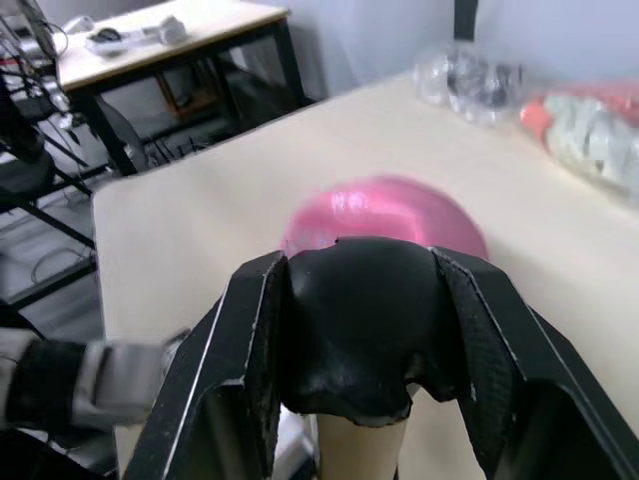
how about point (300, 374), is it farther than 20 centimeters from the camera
no
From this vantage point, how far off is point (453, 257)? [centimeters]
about 8.5 centimeters
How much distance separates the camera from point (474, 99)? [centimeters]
about 65.6 centimeters
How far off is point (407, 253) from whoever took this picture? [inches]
about 3.5 inches
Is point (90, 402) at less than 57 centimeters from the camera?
yes
